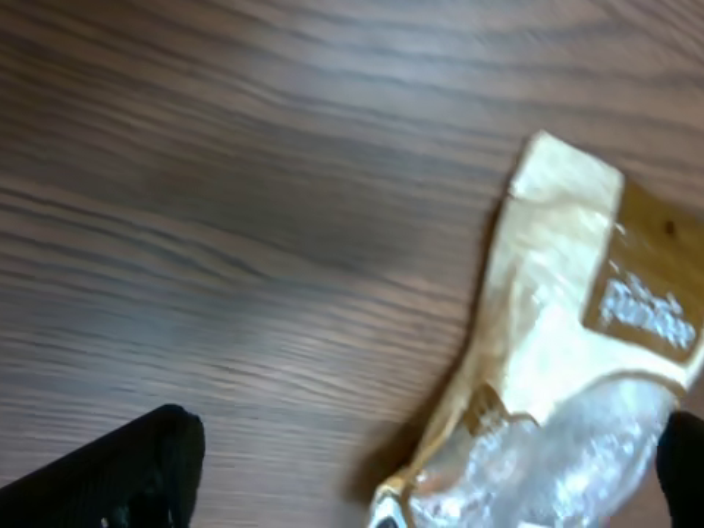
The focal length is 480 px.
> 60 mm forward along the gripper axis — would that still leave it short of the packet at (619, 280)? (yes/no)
yes
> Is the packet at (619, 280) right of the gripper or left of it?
Should be right.
